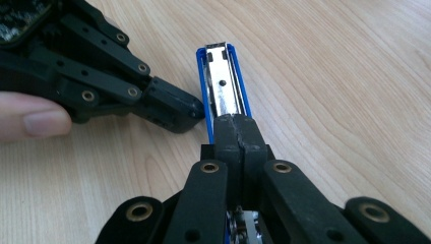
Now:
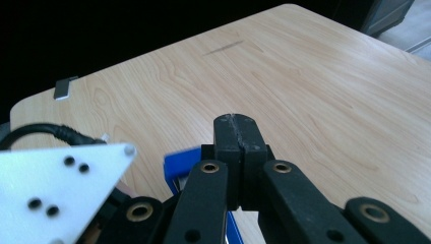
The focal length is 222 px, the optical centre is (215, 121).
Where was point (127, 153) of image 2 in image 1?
moved
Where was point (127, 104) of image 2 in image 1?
[127, 16]
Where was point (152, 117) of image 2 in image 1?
[164, 37]
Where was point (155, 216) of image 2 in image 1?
on the gripper
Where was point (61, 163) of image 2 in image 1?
moved
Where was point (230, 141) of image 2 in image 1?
on the gripper
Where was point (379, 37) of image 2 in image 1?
out of view
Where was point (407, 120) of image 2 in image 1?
out of view
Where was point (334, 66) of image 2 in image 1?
out of view
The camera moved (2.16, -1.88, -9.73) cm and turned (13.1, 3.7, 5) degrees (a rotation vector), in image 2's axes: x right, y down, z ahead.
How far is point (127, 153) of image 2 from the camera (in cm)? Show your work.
Match in image 1: it moved, so can't triangulate
Depth by eye ≈ 12.0 cm
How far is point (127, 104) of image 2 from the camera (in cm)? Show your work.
Match in image 1: (127, 16)
Lens distortion: small
With the camera's turn undone = (127, 16) rotated by (-13.1, -3.7, -5) degrees = (111, 79)
Disparity in y = 79 - 104 = -25 px
Pixels from centre = 79 - 121 = -42 px
Depth = (focal length * move down - pixels from centre * move ahead) / disparity = (222 * (-1.88) - (-42) * (-9.73)) / (-25) = (-417.36 - 408.66) / (-25) = -826.02 / (-25) = 33.0 cm
